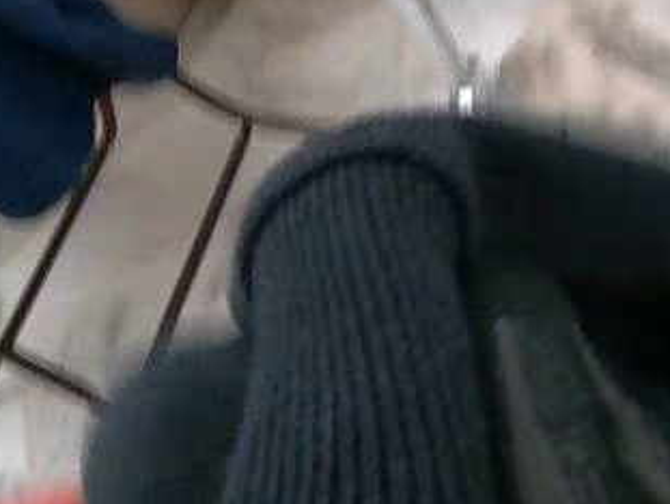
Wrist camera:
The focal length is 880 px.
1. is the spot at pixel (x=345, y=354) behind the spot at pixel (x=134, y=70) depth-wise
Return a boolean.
false
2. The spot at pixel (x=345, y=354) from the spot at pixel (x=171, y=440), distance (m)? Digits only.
0.017
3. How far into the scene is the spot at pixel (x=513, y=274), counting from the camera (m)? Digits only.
0.073
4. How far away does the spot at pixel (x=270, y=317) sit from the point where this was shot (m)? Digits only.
0.069
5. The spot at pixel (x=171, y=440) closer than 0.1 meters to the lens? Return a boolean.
true
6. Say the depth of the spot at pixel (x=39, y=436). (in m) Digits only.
1.163
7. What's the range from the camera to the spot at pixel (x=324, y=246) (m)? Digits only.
0.069
